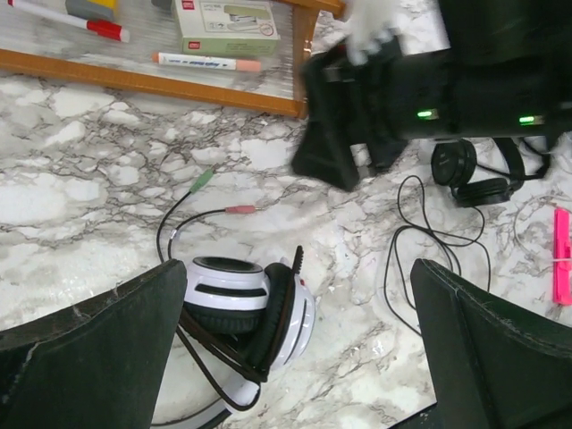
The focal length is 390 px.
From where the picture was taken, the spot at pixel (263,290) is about 354 millimetres away.
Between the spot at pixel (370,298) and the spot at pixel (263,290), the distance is 180 millimetres.
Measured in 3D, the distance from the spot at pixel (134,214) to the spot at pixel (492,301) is 393 millimetres.
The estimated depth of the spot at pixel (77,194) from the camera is 414 millimetres.
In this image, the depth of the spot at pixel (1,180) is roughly 398 millimetres.
